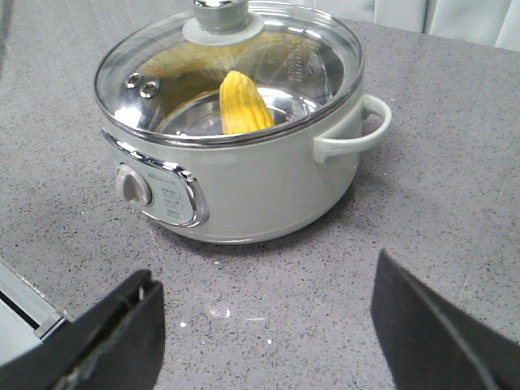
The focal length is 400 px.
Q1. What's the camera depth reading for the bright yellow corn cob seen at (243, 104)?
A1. 38.8 cm

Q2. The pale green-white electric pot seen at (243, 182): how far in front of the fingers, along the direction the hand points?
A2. 18.8 cm

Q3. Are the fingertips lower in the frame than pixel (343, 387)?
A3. no

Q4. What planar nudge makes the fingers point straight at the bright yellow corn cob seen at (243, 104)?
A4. 1.9 cm to the left, then 0.9 cm up

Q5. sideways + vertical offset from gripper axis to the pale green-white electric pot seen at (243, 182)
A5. 1.5 cm to the left, then 3.4 cm down

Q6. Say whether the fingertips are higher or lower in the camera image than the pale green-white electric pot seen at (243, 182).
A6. lower

